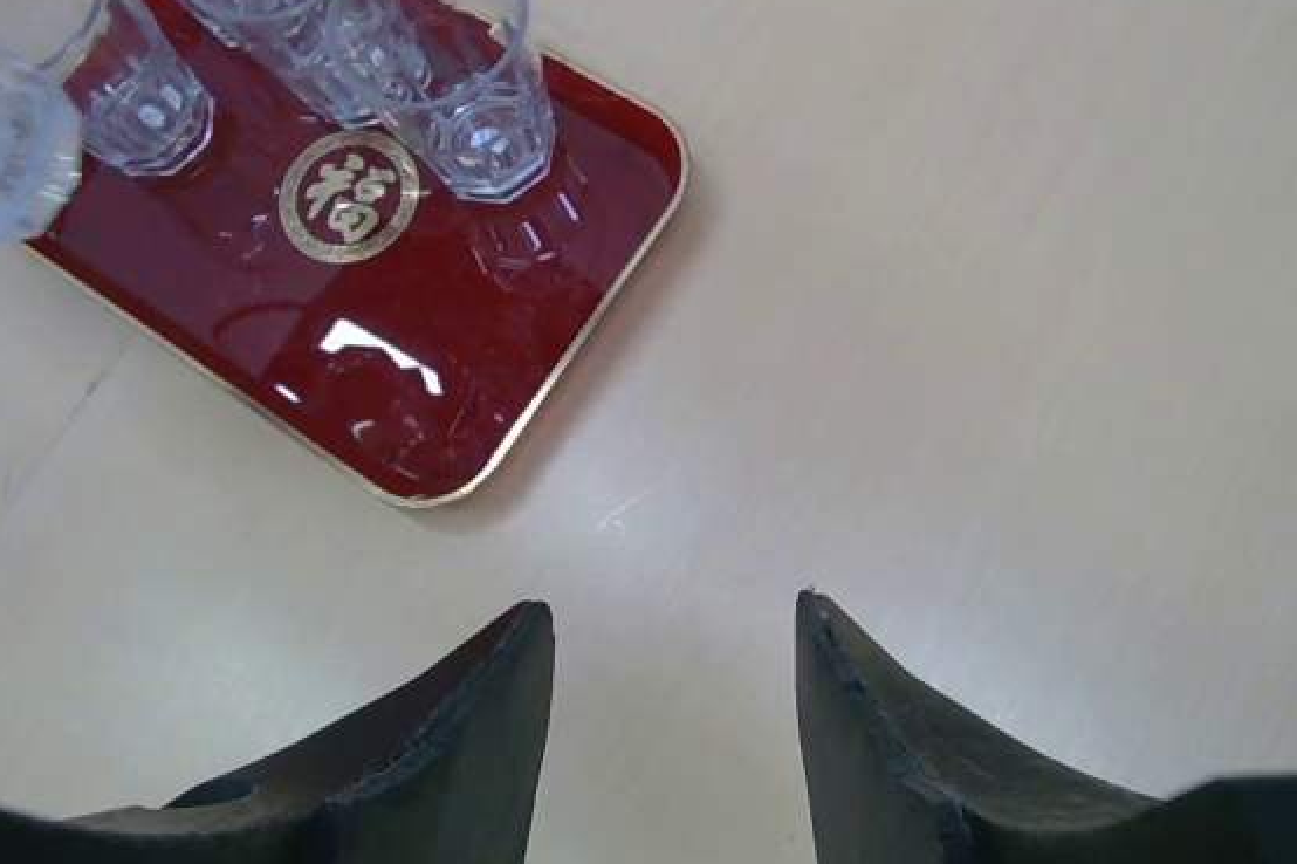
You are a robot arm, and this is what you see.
[request] 10 centimetres of clearance, enough for the gold emblem? (yes/no)
[reply] yes
[request] Let me check the distance from the gold emblem @ (350,195) to the dark red tray @ (410,352). Measure in cm. A rough figure will do.
[reply] 7 centimetres
[request] Along the viewing direction, how far away is the gold emblem in cm? A rough figure will do.
[reply] 35 centimetres
